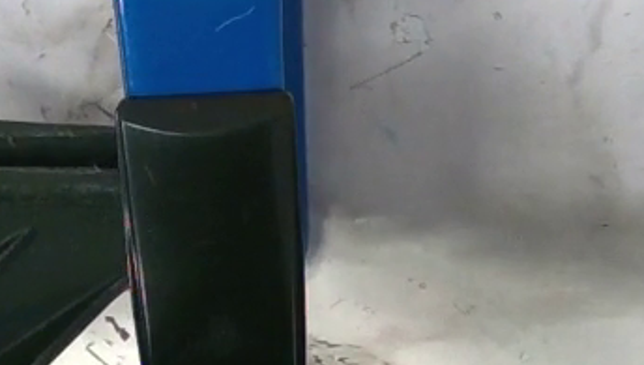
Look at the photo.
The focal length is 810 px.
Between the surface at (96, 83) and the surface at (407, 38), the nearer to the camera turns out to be the surface at (407, 38).
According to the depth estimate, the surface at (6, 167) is 6.0 inches from the camera.
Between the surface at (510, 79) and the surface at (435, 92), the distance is 0.6 inches.
